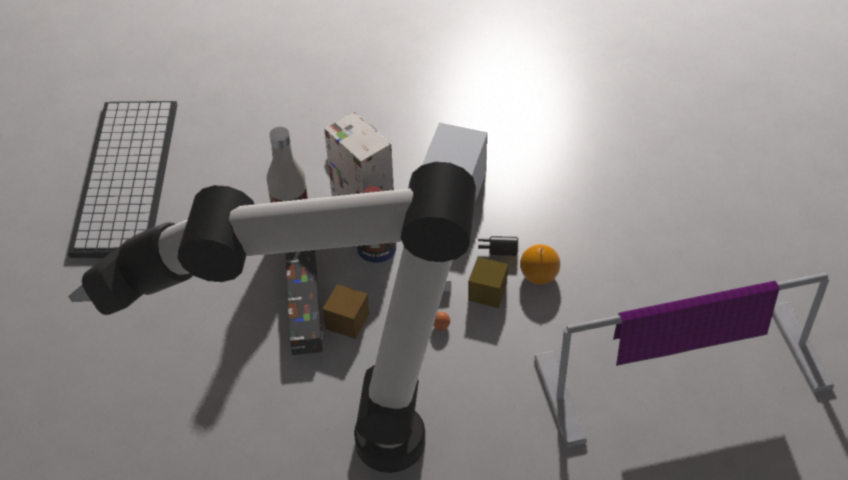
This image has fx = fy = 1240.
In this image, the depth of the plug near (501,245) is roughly 198 cm.
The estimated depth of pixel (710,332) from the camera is 176 cm.
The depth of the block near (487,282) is 191 cm.
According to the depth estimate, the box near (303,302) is 191 cm from the camera.
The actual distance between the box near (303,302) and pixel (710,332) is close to 61 cm.
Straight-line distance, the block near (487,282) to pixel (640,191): 36 cm.
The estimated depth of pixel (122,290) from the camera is 148 cm.
